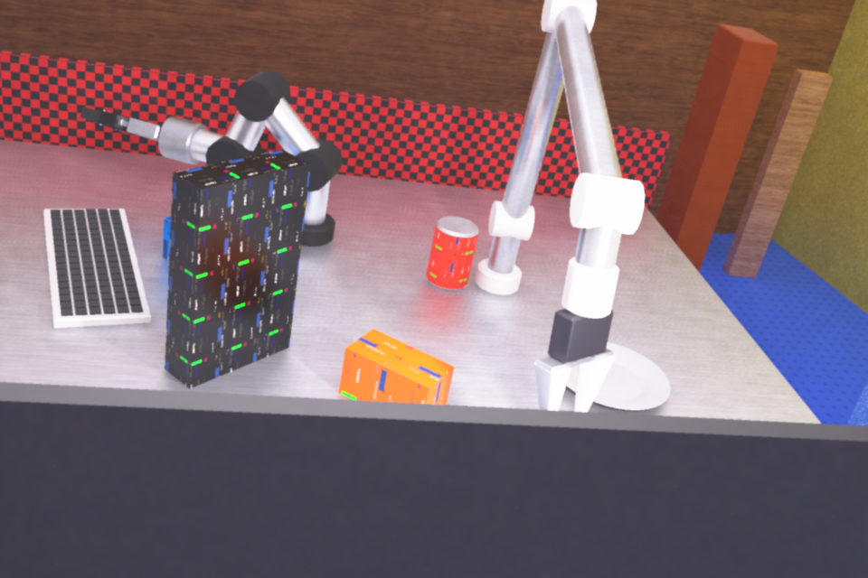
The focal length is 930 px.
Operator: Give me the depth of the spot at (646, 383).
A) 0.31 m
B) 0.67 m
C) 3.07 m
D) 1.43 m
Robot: D
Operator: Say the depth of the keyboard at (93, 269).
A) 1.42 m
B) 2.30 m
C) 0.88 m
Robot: A
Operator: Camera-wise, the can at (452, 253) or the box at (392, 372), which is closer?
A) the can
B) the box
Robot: B
